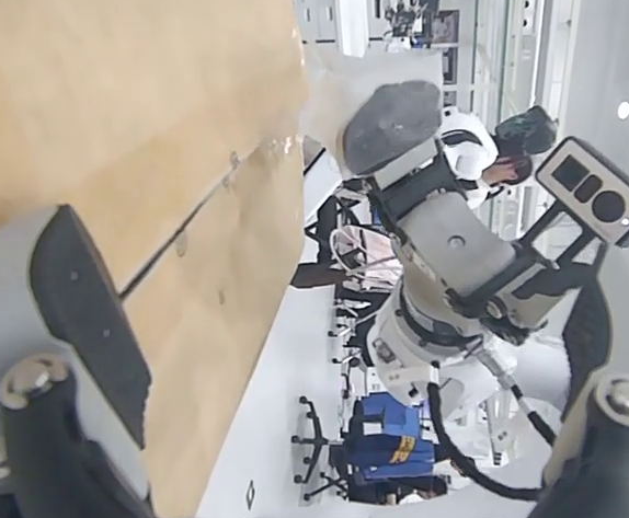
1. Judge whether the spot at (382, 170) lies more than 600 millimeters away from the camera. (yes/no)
no
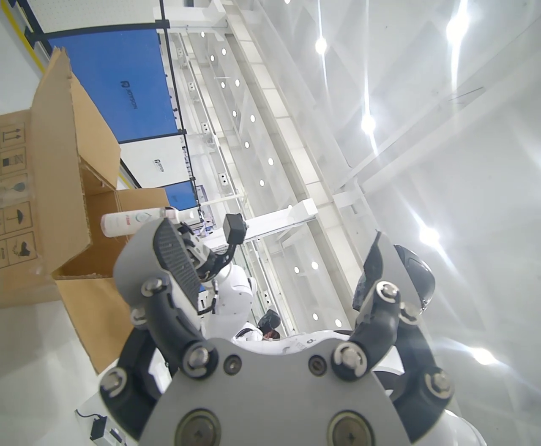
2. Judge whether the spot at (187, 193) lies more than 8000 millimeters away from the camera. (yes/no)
no
